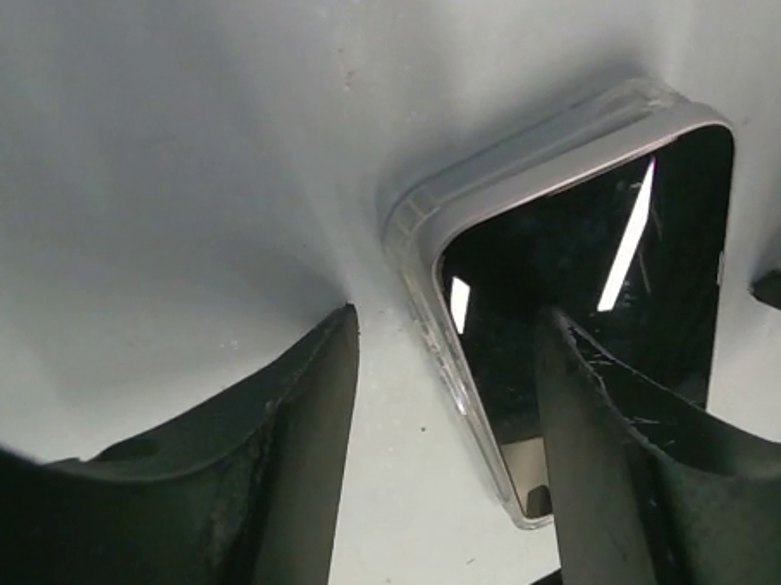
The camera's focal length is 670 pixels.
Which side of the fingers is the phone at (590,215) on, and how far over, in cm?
3.2 cm to the right or so.
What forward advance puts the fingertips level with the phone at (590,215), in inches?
0.6 in forward.
